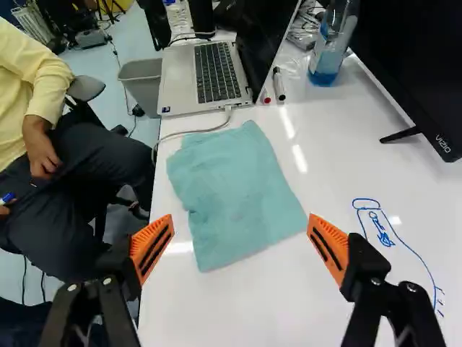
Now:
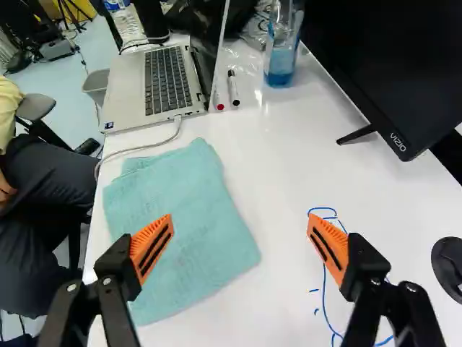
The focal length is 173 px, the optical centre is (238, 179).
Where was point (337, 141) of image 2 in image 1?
[380, 140]
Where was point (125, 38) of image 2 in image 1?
[175, 31]
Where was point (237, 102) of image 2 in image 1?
[283, 97]
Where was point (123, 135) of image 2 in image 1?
[177, 119]
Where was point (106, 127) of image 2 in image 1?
[163, 111]
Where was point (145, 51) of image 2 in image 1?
[194, 45]
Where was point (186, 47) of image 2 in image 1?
[233, 43]
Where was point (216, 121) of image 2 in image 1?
[263, 113]
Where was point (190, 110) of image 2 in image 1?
[240, 102]
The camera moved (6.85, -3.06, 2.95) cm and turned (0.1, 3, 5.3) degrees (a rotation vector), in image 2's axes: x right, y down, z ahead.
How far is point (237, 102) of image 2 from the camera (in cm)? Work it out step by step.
In image 1: (283, 97)
Lens distortion: small
With the camera's turn undone = (283, 97) rotated by (-0.1, -3, -5.3) degrees = (266, 95)
Shift in x = 266 - 237 = 29 px
Pixels from centre = 266 - 238 = 28 px
Depth = (focal length * move right - pixels from centre * move ahead) / shift = (173 * 6.85 - 28 * 2.95) / 29 = (1185.05 - 82.6) / 29 = 1102.45 / 29 = 38.0 cm
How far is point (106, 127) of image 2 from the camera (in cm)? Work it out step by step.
In image 1: (163, 111)
Lens distortion: small
With the camera's turn undone = (163, 111) rotated by (-0.1, -3, -5.3) degrees = (146, 117)
Shift in x = 146 - 106 = 40 px
Pixels from centre = 146 - 238 = -92 px
Depth = (focal length * move right - pixels from centre * move ahead) / shift = (173 * 6.85 - (-92) * 2.95) / 40 = (1185.05 - (-271.4)) / 40 = 1456.45 / 40 = 36.4 cm
